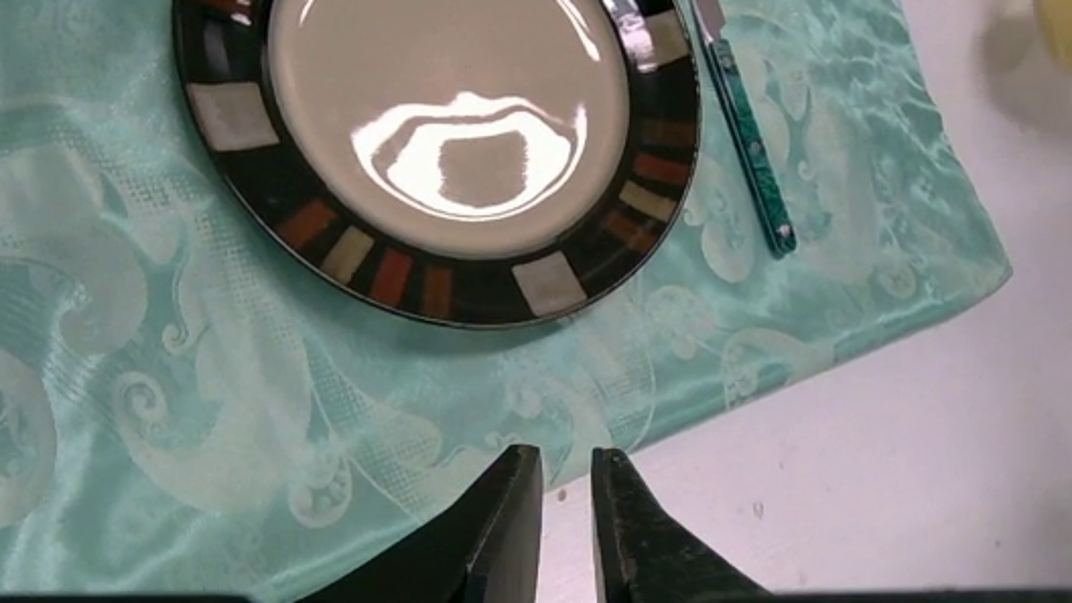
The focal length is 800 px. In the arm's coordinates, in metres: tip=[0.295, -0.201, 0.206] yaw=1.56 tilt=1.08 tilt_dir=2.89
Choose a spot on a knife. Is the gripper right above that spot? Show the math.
Knife: at (711, 19)
Going straight down, the gripper lands at: (383, 473)
Gap right in the picture: about 0.157 m
Gap up in the picture: about 0.233 m
Picture right, in the arm's axes = (cos(yaw), sin(yaw)) = (cos(1.56), sin(1.56)) = (0.011, 1.000)
Picture up, in the arm's axes = (-sin(yaw), cos(yaw)) = (-1.000, 0.011)
Move = gap right * picture right + gap up * picture up = 0.157 * (0.011, 1.000) + 0.233 * (-1.000, 0.011) = (-0.231, 0.160) m
Goal = tip + move = (0.295, -0.201) + (-0.231, 0.160) = (0.064, -0.041) m
Length of the move = sqrt((-0.231)^2 + 0.160^2) = 0.281 m
Lined up (within 0.02 m)? 0.281 >= 0.02, so no
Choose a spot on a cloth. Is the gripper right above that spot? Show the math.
Cloth: at (173, 415)
Going straight down, the gripper lands at: (383, 473)
Gap right in the picture: about -0.076 m
Gap up in the picture: about 0.020 m
Picture right, in the arm's axes = (cos(yaw), sin(yaw)) = (cos(1.56), sin(1.56)) = (0.011, 1.000)
Picture up, in the arm's axes = (-sin(yaw), cos(yaw)) = (-1.000, 0.011)
Move = gap right * picture right + gap up * picture up = -0.076 * (0.011, 1.000) + 0.020 * (-1.000, 0.011) = (-0.021, -0.076) m
Goal = tip + move = (0.295, -0.201) + (-0.021, -0.076) = (0.274, -0.277) m
Length of the move = sqrt((-0.021)^2 + (-0.076)^2) = 0.079 m
Lined up (within 0.02 m)? 0.079 >= 0.02, so no
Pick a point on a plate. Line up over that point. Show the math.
Plate: at (439, 78)
Going straight down, the gripper lands at: (383, 473)
Gap right in the picture: about 0.016 m
Gap up in the picture: about 0.167 m
Picture right, in the arm's axes = (cos(yaw), sin(yaw)) = (cos(1.56), sin(1.56)) = (0.011, 1.000)
Picture up, in the arm's axes = (-sin(yaw), cos(yaw)) = (-1.000, 0.011)
Move = gap right * picture right + gap up * picture up = 0.016 * (0.011, 1.000) + 0.167 * (-1.000, 0.011) = (-0.167, 0.018) m
Goal = tip + move = (0.295, -0.201) + (-0.167, 0.018) = (0.128, -0.183) m
Length of the move = sqrt((-0.167)^2 + 0.018^2) = 0.168 m
Already lined up (within 0.02 m)? 0.168 >= 0.02, so no
